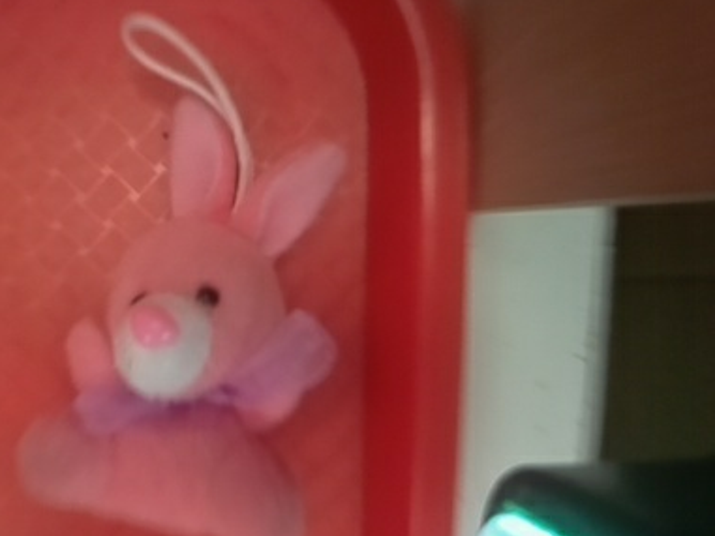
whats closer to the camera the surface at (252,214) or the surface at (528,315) The nearer one is the surface at (252,214).
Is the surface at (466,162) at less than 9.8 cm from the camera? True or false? false
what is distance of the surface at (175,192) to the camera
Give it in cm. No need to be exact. I'd say 12 cm.
